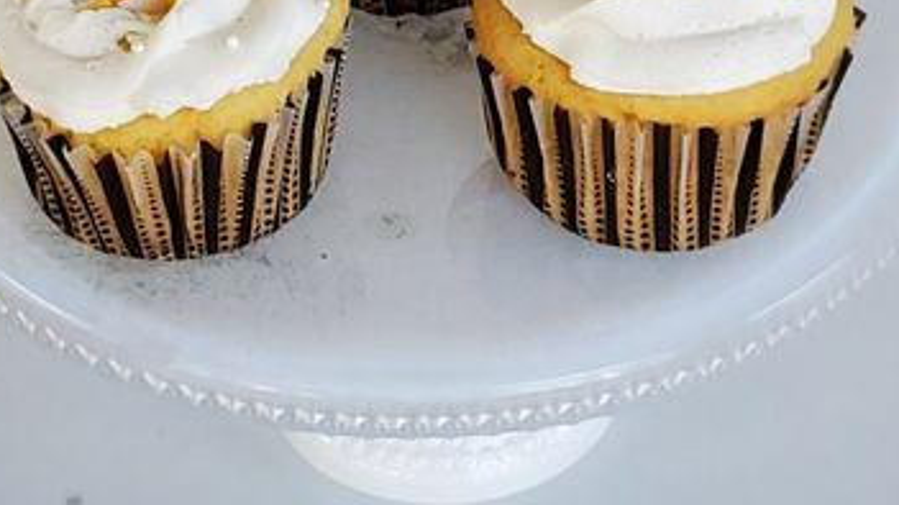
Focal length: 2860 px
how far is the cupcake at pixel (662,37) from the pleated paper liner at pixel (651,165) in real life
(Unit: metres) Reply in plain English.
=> The distance separating the pleated paper liner at pixel (651,165) and the cupcake at pixel (662,37) is roughly 0.026 m.
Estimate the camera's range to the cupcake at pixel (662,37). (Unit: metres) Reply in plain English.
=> In camera coordinates, the cupcake at pixel (662,37) has a depth of 0.512 m.
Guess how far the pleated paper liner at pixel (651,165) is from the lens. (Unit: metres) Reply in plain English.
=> The pleated paper liner at pixel (651,165) sits 0.523 m from the camera.
